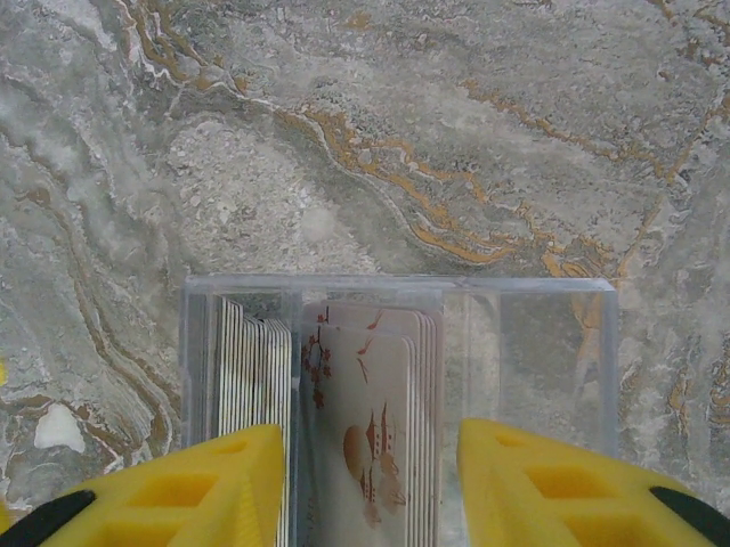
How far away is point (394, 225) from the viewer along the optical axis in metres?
0.15

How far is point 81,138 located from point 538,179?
6.79 inches

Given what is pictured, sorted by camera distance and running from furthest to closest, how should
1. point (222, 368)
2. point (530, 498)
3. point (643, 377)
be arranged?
point (643, 377) → point (222, 368) → point (530, 498)

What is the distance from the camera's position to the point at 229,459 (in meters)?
0.07

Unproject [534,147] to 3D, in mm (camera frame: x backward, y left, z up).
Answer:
(-150, -57, 43)

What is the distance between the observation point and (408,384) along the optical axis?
9.5cm

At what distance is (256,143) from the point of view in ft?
0.53

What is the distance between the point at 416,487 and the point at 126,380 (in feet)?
0.41

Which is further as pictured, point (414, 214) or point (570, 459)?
point (414, 214)

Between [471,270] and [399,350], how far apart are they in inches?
2.49

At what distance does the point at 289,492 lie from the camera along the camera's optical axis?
10.7 centimetres

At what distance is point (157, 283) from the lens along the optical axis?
0.17m

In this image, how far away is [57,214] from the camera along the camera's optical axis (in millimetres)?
173

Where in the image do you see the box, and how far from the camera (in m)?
(535, 342), 0.147 m

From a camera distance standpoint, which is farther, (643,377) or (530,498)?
(643,377)

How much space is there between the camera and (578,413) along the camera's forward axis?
144 millimetres

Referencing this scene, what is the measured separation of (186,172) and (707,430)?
0.20m

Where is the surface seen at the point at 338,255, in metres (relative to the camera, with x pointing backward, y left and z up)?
(-0.157, 0.010, 0.006)
